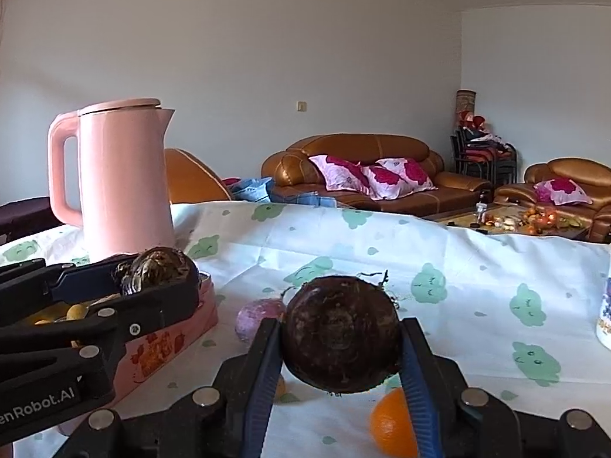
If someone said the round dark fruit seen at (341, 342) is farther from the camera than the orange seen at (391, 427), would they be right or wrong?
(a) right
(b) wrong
(b) wrong
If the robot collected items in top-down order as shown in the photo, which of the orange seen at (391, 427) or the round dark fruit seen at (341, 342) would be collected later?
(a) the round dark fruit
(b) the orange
(b) the orange
